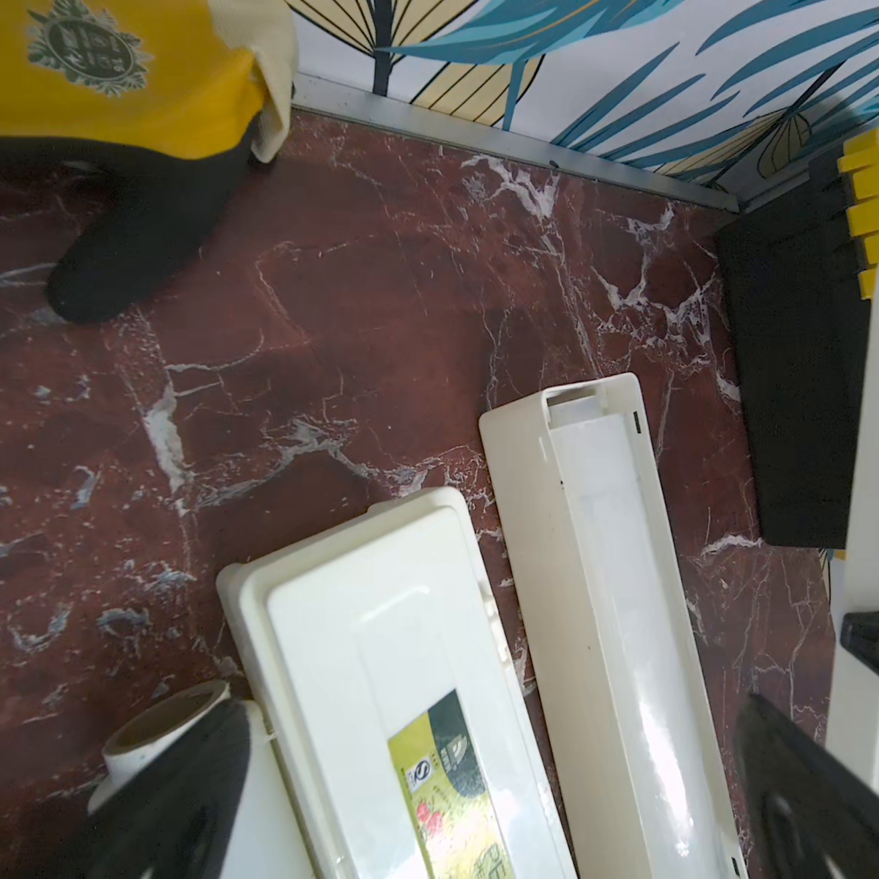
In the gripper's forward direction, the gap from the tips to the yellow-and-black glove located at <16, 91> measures 15.4cm.
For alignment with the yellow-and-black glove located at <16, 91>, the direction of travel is left.
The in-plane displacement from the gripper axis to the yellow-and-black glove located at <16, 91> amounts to 17.4cm left and 11.3cm up.
